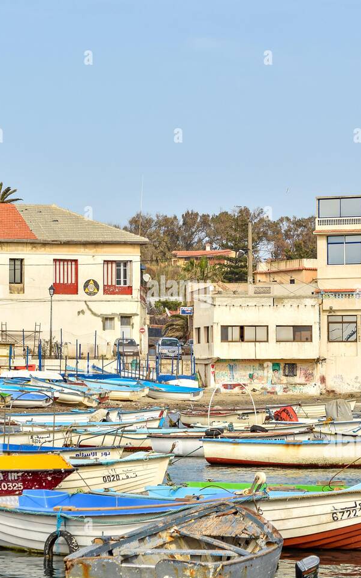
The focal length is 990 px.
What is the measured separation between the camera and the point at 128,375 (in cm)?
6189

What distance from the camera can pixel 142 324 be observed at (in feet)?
228

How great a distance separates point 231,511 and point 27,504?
4952mm

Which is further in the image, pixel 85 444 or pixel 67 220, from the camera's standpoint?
pixel 67 220

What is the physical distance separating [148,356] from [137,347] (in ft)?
6.17

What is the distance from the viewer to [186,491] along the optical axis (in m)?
21.1

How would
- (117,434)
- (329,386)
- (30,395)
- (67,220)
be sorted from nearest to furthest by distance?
(117,434) → (30,395) → (329,386) → (67,220)

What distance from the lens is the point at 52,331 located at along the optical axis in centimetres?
6724

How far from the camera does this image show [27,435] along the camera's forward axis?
32017 mm

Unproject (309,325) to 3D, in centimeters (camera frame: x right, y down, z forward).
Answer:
(780, 222, 5997)

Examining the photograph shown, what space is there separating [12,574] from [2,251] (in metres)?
51.2

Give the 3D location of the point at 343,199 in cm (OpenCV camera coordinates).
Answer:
(1053, -574, 6397)

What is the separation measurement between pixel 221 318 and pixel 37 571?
4225cm

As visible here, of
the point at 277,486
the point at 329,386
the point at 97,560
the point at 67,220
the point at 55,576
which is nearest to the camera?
the point at 97,560

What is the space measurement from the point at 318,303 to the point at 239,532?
4422 centimetres

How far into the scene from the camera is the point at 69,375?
56959 millimetres

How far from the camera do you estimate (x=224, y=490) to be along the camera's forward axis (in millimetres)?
20987

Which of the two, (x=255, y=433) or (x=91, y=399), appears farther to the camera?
(x=91, y=399)

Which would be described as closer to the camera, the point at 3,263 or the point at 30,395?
the point at 30,395

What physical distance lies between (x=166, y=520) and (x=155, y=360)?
1888 inches

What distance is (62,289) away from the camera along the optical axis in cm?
6790

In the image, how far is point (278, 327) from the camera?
6028 centimetres

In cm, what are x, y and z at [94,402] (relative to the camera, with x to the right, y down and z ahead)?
(-444, 583, 5081)
